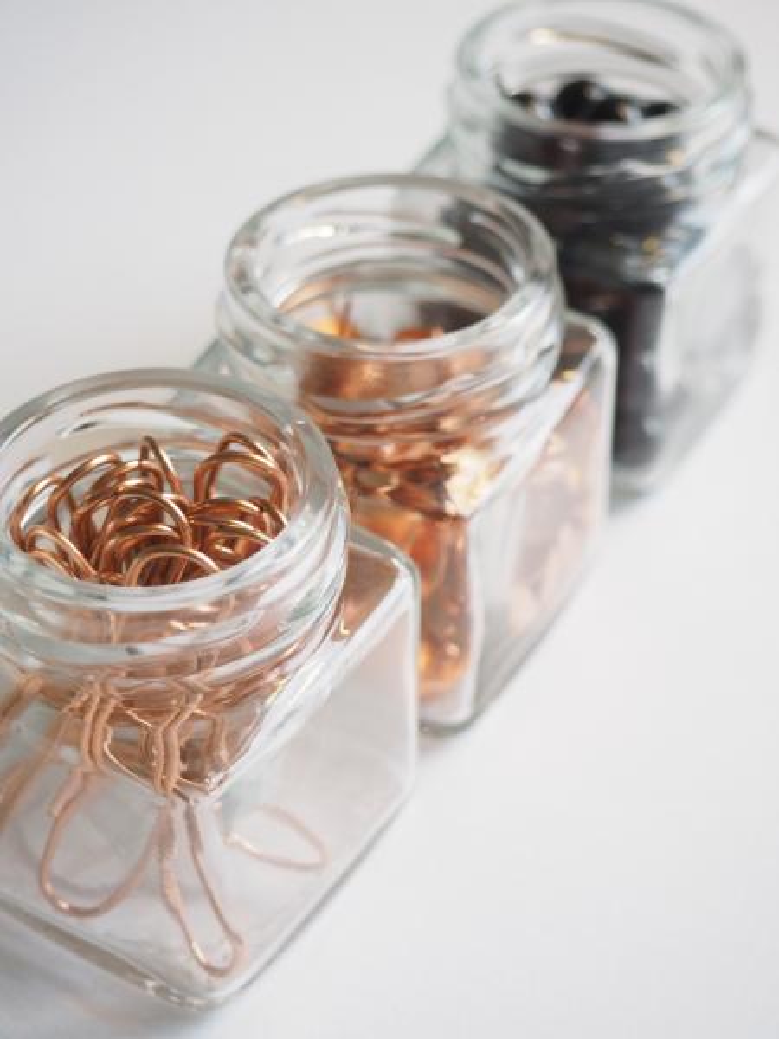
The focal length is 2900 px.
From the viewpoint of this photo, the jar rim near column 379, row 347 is 34.3 centimetres away.
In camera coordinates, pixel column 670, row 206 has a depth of 38.7 centimetres.
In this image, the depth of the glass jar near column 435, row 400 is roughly 34.6 centimetres.
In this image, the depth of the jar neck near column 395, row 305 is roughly 38.4 centimetres.
